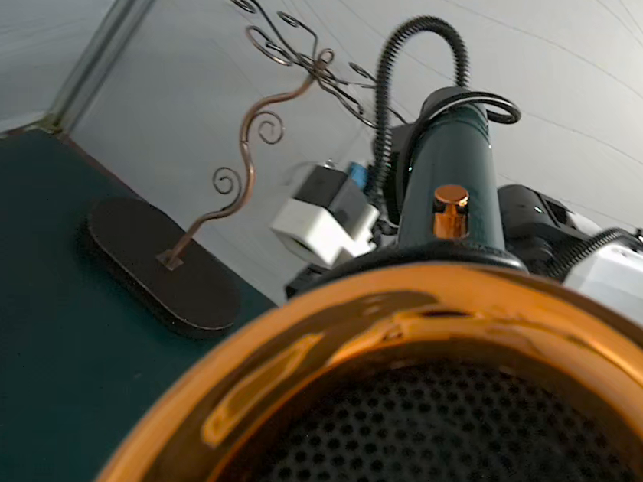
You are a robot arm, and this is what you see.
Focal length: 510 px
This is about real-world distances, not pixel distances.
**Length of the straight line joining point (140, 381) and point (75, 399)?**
2.5in

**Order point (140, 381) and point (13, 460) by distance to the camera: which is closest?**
Point (13, 460)

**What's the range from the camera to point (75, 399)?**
22.1in

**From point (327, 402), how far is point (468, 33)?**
27.2in

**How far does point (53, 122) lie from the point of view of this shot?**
32.5in

